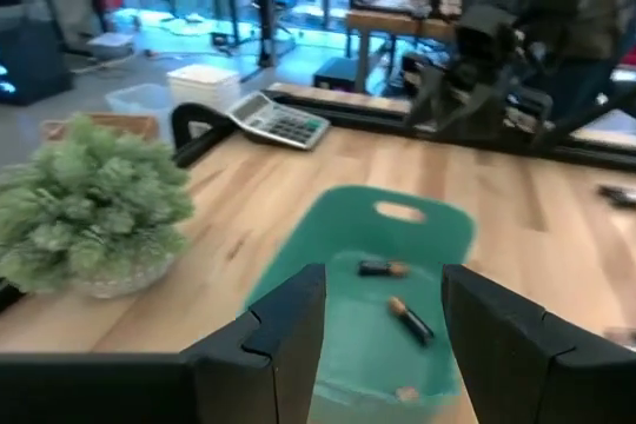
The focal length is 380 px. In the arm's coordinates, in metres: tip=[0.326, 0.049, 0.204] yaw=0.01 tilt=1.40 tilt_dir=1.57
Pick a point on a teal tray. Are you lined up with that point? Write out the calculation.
Teal tray: pixel (376, 360)
Spot straight below the gripper: below the image
Error right in the image ≈ 0.016 m
Error up in the image ≈ 0.123 m
Image right, in the arm's axes = (cos(yaw), sin(yaw)) = (cos(0.01), sin(0.01)) = (1.000, 0.010)
Image up, in the arm's axes = (-sin(yaw), cos(yaw)) = (-0.010, 1.000)
Move = error right * image right + error up * image up = 0.016 * (1.000, 0.010) + 0.123 * (-0.010, 1.000) = (0.015, 0.123) m
Goal = tip + move = (0.326, 0.049) + (0.015, 0.123) = (0.341, 0.172) m
Distance to move = sqrt(0.015^2 + 0.123^2) = 0.124 m
Lined up (within 0.02 m)? 0.124 >= 0.02, so no
